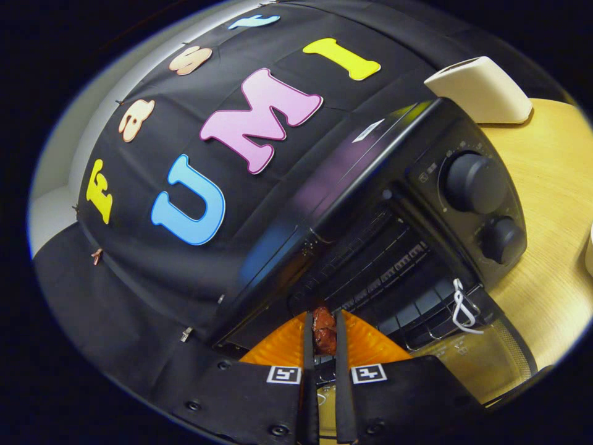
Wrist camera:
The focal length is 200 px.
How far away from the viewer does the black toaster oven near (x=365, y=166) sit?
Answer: About 0.086 meters.
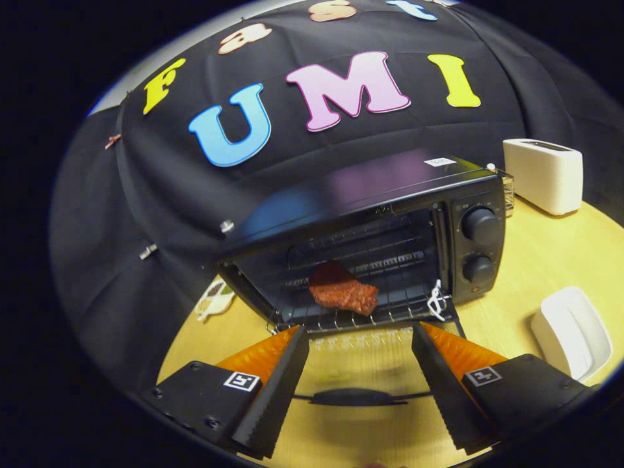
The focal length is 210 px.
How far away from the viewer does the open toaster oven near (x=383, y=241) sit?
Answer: About 0.342 meters.
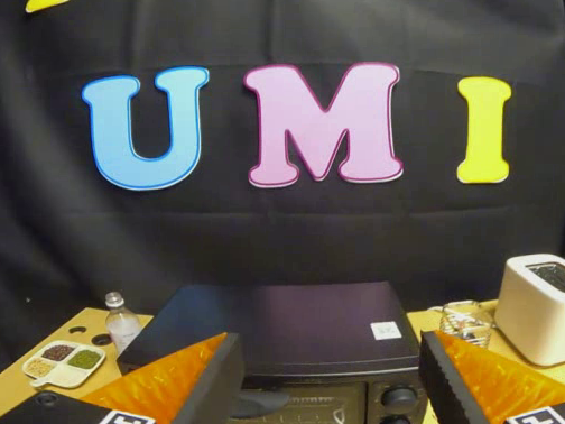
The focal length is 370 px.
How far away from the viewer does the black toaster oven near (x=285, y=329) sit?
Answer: About 0.409 meters.
